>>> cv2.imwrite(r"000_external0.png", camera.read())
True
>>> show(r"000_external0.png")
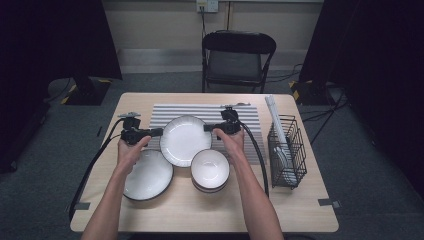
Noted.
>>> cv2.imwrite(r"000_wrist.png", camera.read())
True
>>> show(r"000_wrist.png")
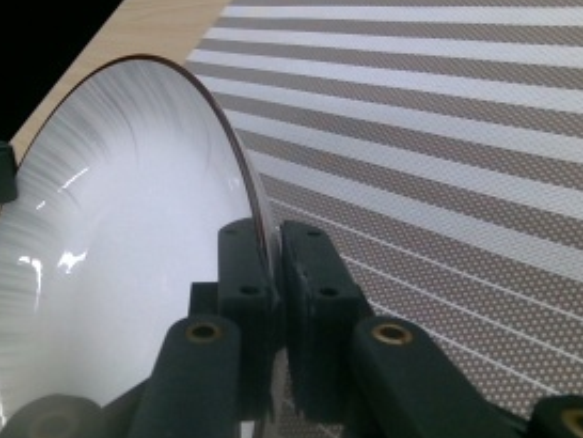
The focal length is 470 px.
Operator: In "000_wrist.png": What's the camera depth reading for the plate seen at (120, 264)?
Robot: 7.0 inches
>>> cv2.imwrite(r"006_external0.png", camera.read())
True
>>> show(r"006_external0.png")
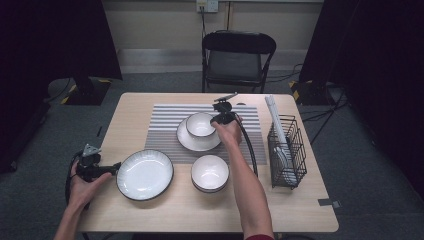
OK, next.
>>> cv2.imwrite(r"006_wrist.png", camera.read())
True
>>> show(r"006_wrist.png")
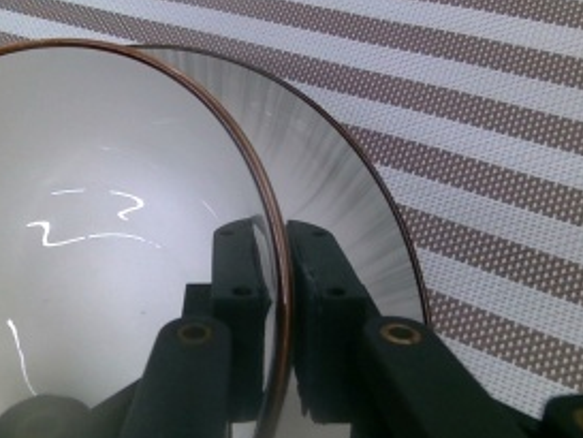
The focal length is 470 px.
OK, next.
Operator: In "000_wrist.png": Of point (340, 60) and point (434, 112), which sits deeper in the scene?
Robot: point (340, 60)
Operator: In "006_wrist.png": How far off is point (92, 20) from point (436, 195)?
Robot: 6.3 inches
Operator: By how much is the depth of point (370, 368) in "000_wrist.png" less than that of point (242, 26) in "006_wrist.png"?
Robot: 4.7 inches
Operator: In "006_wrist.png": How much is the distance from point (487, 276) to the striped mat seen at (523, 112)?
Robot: 2.2 inches
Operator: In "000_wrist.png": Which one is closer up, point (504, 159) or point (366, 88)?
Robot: point (504, 159)
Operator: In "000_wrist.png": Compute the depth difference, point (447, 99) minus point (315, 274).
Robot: 5.7 inches
